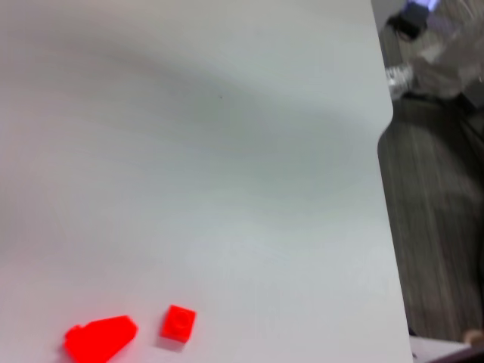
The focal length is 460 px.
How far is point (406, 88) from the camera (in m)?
1.537
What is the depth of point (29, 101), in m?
0.315
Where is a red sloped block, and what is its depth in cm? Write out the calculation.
Pixel: (93, 343)
Edge pixels: (65, 348), (134, 335)
Size in the image = √((134 - 65)² + (348 - 335)²) = 70 px
True size ≈ 3.4 cm
Depth = focal length · true size / size in the image = 460 · 3.4 / 70 = 22.3 cm
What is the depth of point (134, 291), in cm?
26.4
